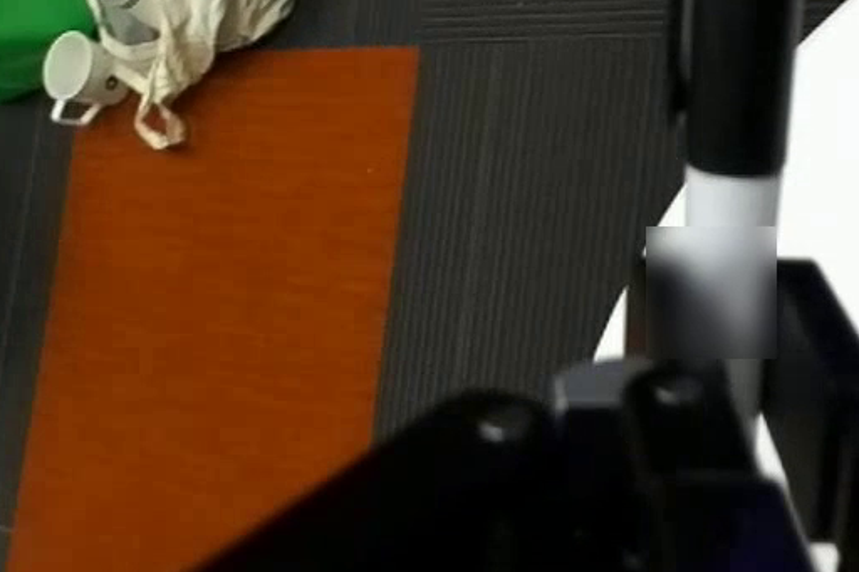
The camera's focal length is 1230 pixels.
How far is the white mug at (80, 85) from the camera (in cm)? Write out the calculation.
Actual span ≈ 10.3 cm
Edge pixels: (51, 46), (99, 111)
Span in the image = √((99 − 51)² + (111 − 46)²) = 81 px
Distance = focal length × actual span ÷ span in the image = 1230 × 10.3 ÷ 81 = 156.4 cm
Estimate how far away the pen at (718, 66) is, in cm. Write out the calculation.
Actual span ≈ 1.6 cm
Edge pixels: (670, 63), (791, 72)
Span in the image = √((791 − 670)² + (72 − 63)²) = 121 px
Distance = focal length × actual span ÷ span in the image = 1230 × 1.6 ÷ 121 = 16.3 cm
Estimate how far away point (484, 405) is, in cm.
12.2
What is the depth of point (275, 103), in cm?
150.2
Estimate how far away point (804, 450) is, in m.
0.14
